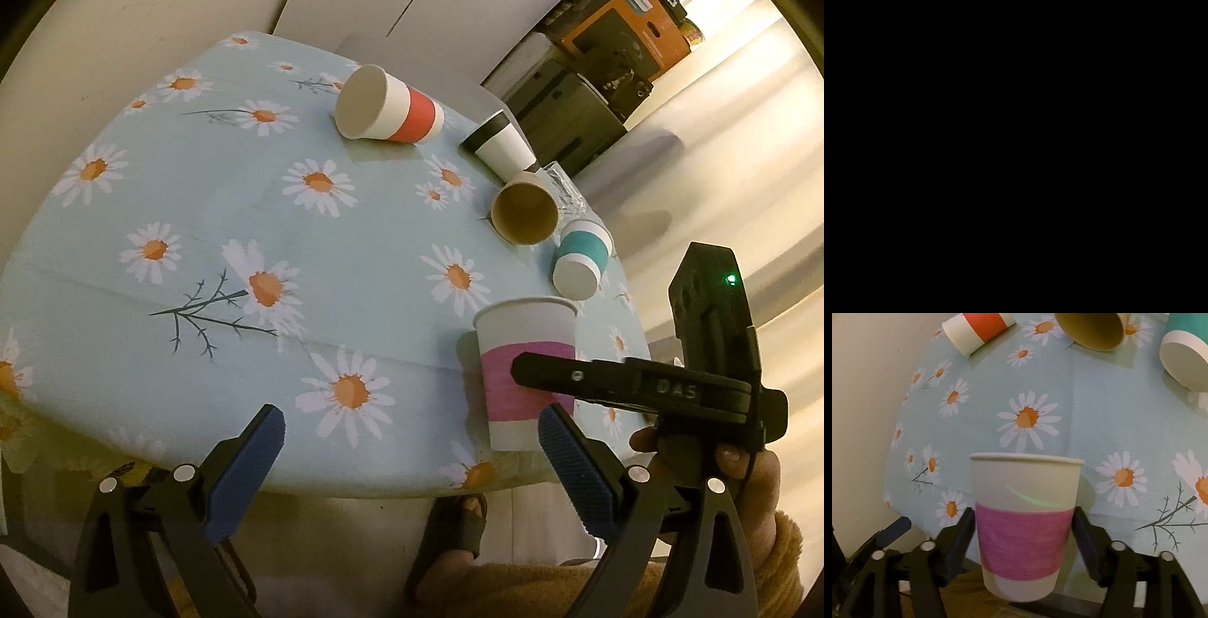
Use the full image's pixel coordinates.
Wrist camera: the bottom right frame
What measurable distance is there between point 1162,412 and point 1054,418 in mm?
98

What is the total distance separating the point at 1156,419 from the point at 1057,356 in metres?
0.12

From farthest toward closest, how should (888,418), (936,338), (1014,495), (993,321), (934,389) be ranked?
(888,418), (936,338), (934,389), (993,321), (1014,495)

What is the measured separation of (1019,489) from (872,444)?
0.69 metres

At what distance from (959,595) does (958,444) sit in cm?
33.4

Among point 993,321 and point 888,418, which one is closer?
point 993,321

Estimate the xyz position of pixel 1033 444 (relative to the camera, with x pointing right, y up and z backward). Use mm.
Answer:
(12, 19, -162)

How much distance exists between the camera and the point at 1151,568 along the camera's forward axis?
61mm

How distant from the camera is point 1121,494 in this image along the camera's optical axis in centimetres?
11.9

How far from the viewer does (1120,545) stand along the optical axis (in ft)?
0.24

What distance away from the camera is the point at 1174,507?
0.312ft

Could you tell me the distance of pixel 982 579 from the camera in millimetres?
387

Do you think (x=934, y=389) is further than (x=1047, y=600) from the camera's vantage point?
No

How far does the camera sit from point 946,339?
31.3 cm

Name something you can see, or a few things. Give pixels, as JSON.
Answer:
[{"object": "pink band", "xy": [1024, 523]}]

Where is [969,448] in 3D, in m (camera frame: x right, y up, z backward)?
(-0.057, 0.019, -0.200)

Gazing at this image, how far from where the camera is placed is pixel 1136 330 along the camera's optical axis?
0.12 metres

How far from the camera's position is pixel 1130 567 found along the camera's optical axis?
0.06 meters
